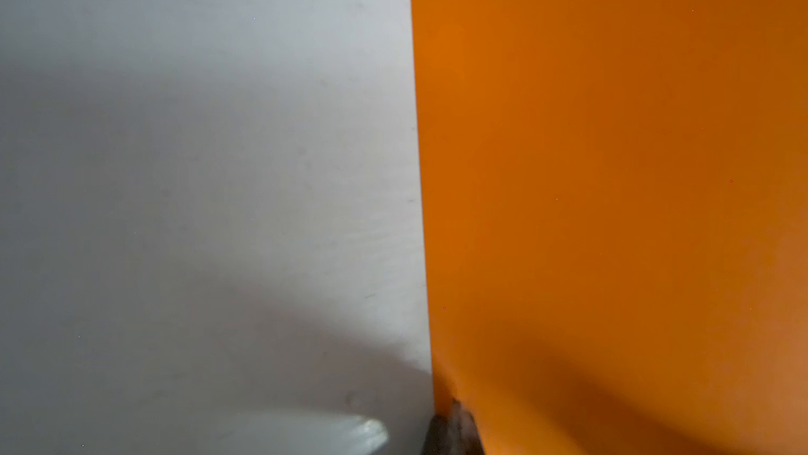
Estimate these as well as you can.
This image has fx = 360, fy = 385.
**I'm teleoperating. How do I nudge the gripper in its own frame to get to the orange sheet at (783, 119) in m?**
That's 0.050 m to the right, 0.077 m up and 0.008 m back.

